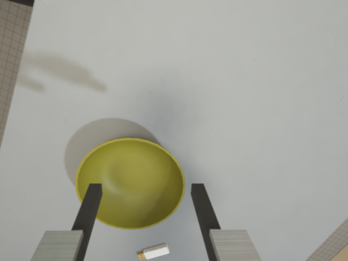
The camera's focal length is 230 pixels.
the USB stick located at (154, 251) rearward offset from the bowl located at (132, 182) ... 51 millimetres
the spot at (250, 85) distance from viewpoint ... 297 millimetres
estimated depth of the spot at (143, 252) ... 379 millimetres
